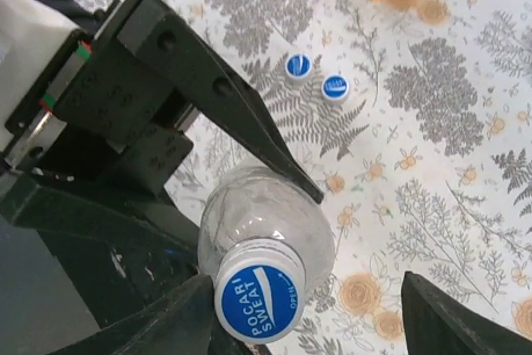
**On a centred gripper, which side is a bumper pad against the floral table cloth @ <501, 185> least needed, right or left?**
left

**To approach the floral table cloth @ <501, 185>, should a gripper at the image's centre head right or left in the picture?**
right

